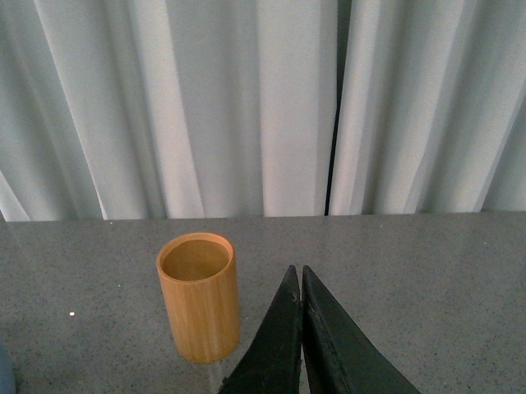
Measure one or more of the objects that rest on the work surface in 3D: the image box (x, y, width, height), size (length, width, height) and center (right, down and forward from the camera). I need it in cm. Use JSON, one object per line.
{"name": "orange cup", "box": [157, 232, 83, 131], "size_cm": [7.8, 7.7, 13.3], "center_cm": [-6.9, 11.9, 37.2]}

